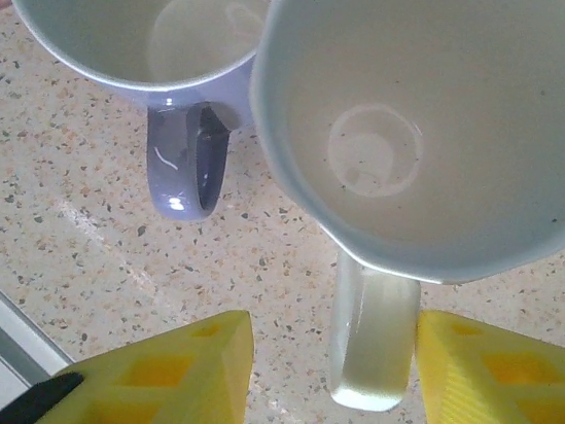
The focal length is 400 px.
Question: For the handle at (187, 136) to stay on its side of the gripper but get farther away, must it move left or right in the camera's view?
Answer: left

Question: Project the centers of the handle and the mug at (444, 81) onto the image's horizontal axis. Which end of the resulting interval, right or left, comes from the handle?
Answer: left

Question: If this picture were projected onto a translucent screen, which side would the mug be on for someone watching from behind it: left or right?
Answer: left

